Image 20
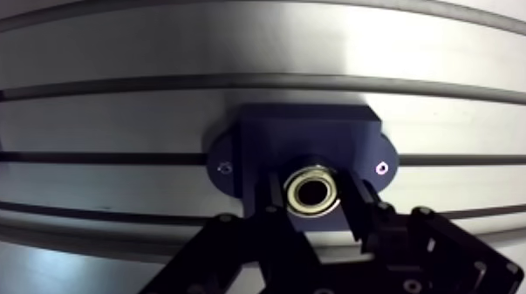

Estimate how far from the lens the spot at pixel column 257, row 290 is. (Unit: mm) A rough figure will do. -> 248
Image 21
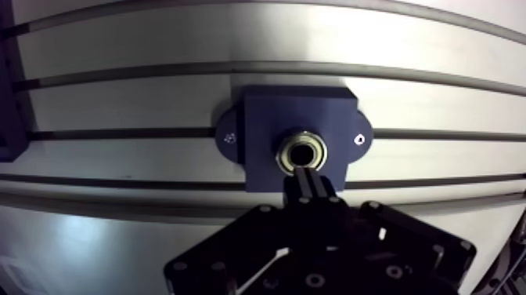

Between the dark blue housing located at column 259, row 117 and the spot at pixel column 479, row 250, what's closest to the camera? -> dark blue housing located at column 259, row 117
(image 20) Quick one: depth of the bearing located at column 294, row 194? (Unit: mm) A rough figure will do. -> 176
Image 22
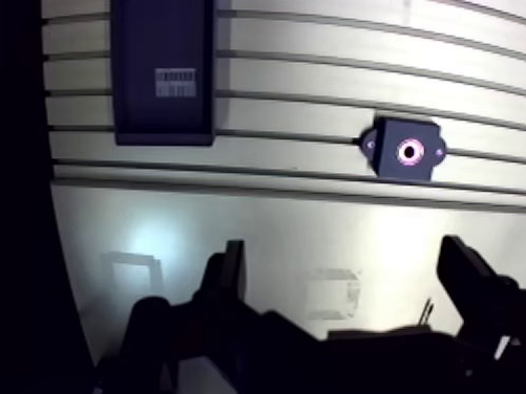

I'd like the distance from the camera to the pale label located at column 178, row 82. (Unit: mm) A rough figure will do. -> 470
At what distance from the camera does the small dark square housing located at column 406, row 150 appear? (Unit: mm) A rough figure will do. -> 484
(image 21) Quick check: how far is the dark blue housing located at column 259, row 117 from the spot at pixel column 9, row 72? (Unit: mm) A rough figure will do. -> 224
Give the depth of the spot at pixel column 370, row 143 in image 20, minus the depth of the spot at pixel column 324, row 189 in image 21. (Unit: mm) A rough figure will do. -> 26
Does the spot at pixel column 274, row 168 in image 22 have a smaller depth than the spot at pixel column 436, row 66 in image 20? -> no
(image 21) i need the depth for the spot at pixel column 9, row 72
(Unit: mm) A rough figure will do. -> 194
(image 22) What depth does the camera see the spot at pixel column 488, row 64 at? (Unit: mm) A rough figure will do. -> 449
